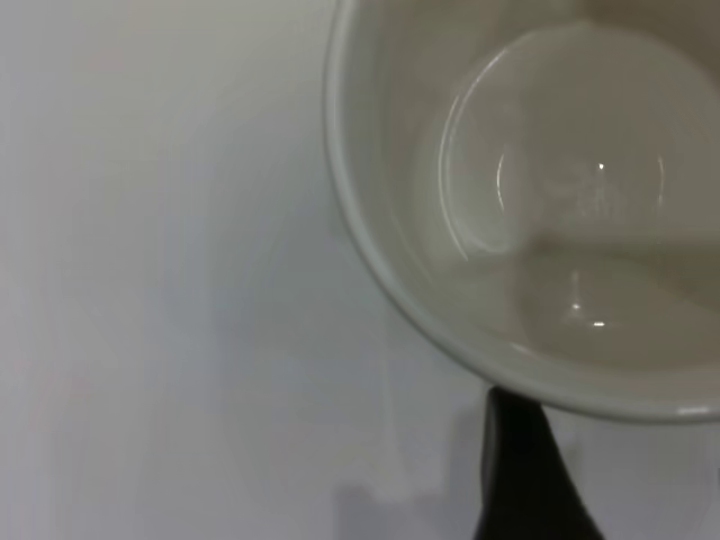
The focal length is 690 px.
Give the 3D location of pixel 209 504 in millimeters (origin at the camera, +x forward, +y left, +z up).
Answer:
(155, 35, -51)

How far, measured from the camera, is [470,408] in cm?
14.3

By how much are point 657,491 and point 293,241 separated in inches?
3.52

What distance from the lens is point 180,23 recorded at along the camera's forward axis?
15.5cm

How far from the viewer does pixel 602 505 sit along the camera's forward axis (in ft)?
0.45

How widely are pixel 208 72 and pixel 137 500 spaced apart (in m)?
0.10

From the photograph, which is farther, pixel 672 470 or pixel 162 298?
pixel 162 298

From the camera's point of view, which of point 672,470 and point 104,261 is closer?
point 672,470

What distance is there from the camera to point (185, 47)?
0.508ft

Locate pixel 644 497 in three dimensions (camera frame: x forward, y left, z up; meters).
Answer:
(0.136, -0.054, -0.043)

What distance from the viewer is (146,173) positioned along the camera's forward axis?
6.19 inches

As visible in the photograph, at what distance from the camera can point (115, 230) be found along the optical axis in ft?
0.52

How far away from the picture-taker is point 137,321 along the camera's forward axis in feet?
0.52

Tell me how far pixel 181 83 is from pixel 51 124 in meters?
0.03

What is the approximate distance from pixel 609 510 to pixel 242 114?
0.369 ft

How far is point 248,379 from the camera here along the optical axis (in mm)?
153

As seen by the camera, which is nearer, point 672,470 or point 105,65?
point 672,470

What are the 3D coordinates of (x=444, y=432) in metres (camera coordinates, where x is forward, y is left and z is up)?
(0.144, -0.016, -0.032)

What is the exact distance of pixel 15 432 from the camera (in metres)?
0.17

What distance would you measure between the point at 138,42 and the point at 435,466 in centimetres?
11.5
